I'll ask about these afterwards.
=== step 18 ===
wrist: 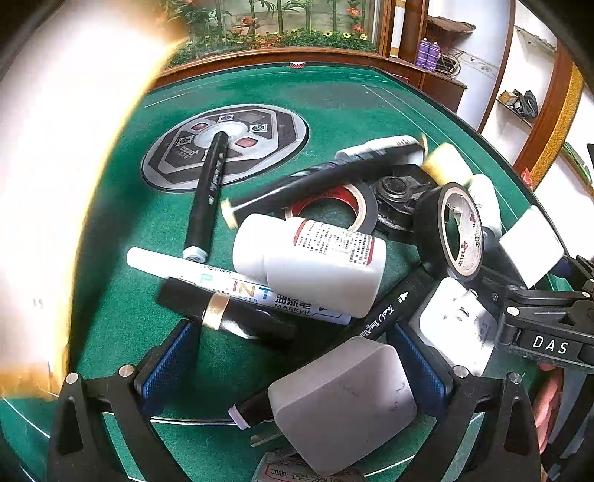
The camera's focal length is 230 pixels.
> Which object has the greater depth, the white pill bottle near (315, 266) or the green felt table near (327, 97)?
the green felt table
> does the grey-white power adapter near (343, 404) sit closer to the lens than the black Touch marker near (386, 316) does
yep
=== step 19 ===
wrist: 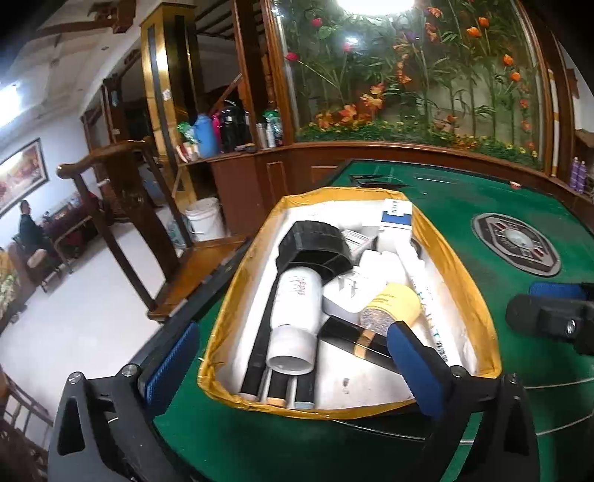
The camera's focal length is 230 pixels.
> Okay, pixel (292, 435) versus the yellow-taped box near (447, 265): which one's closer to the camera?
pixel (292, 435)
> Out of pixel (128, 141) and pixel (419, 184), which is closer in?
pixel (419, 184)
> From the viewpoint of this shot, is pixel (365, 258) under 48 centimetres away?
yep
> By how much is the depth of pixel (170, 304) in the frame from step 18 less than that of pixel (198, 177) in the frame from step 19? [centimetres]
174.6 centimetres
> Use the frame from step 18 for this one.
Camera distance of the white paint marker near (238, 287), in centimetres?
10.6 centimetres
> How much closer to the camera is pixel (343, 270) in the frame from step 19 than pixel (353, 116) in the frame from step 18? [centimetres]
5.7 centimetres
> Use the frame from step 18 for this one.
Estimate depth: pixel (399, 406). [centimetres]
6.8 centimetres
